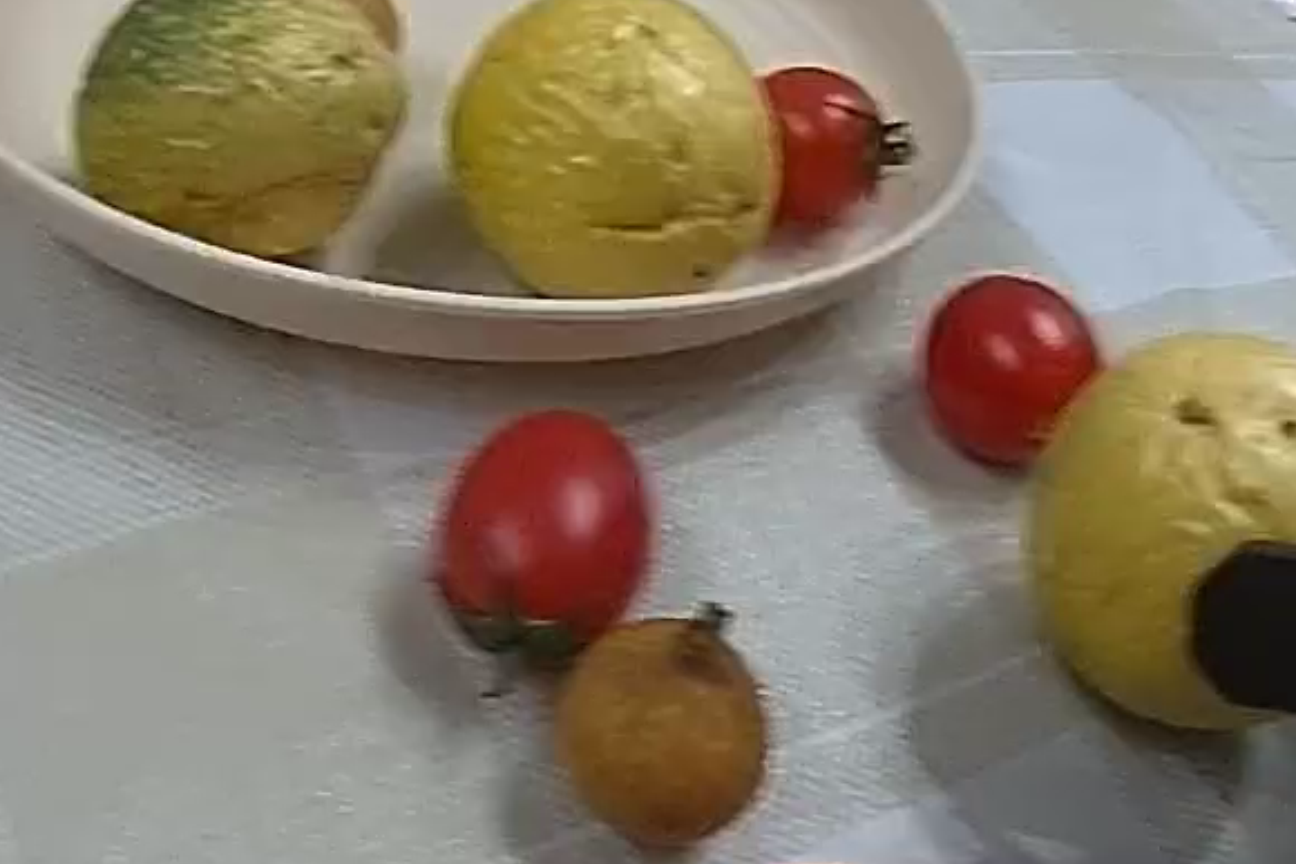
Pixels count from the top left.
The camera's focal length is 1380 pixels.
When the wrist drifts left in the image from above the greenish guava located at (235, 106), is it going toward or away from the small brown fruit located at (660, 731)?
Answer: away from
Suppose the small brown fruit located at (660, 731) is rotated so it points at the greenish guava located at (235, 106). Does it then point right or left in the camera's view?
Answer: left
If this photo were mirrored top-to-bottom, would the yellow guava located at (615, 168) appear on the left or right of the tomato located at (823, 146)?
Answer: left
